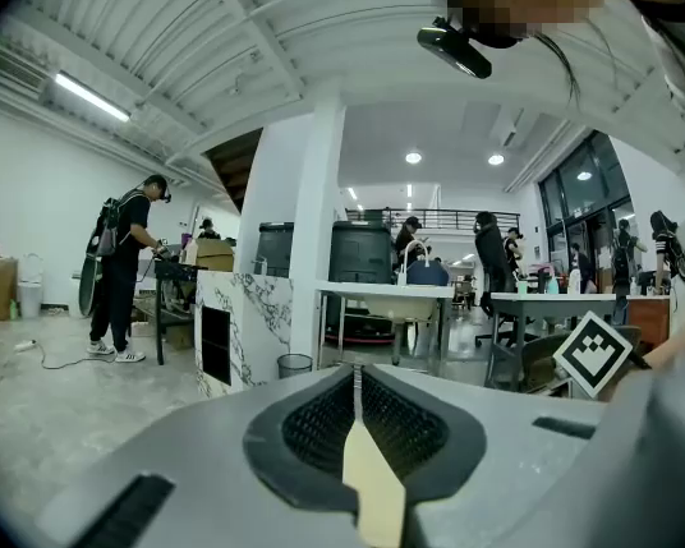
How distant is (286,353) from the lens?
1292mm

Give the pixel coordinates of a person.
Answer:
(119, 271)

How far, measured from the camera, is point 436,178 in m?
6.570

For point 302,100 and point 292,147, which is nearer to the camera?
point 302,100

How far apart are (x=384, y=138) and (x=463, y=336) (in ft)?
19.445

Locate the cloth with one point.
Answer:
[375,489]

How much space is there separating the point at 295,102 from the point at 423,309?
7.639 feet

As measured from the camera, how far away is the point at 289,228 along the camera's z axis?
5.719 ft

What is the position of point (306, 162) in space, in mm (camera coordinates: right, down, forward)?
(-305, -898, 1429)

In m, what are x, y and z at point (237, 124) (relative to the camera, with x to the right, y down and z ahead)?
(-1.357, -1.861, 1.914)

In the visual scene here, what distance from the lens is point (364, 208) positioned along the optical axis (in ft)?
25.507

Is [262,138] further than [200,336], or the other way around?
[262,138]

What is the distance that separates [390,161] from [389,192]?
1377 millimetres

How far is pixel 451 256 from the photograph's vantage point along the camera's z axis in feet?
23.915

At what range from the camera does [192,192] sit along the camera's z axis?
347.7 cm

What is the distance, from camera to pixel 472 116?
11.622 feet

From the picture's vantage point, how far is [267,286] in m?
1.108

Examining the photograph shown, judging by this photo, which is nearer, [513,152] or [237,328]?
[237,328]

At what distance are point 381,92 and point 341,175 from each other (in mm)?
6325
